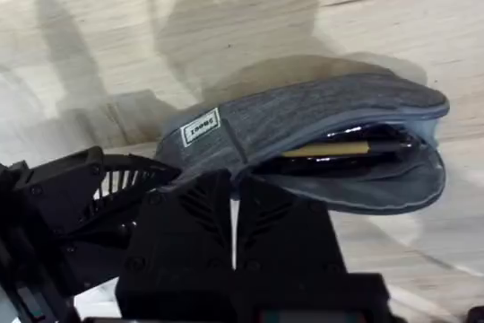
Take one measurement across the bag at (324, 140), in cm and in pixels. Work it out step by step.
Actual span ≈ 22.0 cm
Edges: (164, 133), (435, 146)
Span in the image = sqrt((435 - 164)^2 + (146 - 133)^2) = 271 px
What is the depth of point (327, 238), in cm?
12.6
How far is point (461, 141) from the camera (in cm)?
30.2
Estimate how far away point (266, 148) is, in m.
0.217
